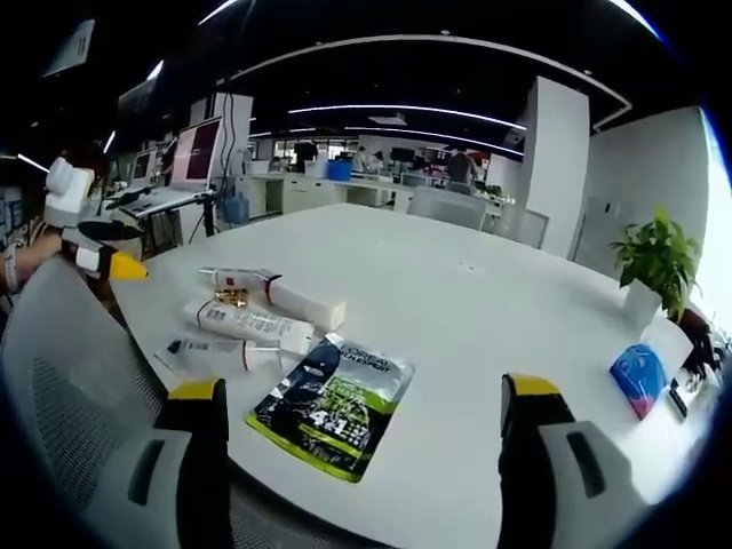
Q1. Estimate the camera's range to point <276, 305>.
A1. Measured from the camera, point <276, 305> is 34.5 centimetres away.

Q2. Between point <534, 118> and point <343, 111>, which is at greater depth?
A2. Comparing point <343, 111> and point <534, 118>, the more distant object is point <343, 111>.

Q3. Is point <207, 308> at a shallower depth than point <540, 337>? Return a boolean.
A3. True

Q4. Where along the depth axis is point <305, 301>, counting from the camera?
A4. The camera is separated from point <305, 301> by 31.5 centimetres.

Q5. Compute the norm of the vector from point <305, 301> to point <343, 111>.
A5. The real-world distance between point <305, 301> and point <343, 111> is approximately 593.1 centimetres.

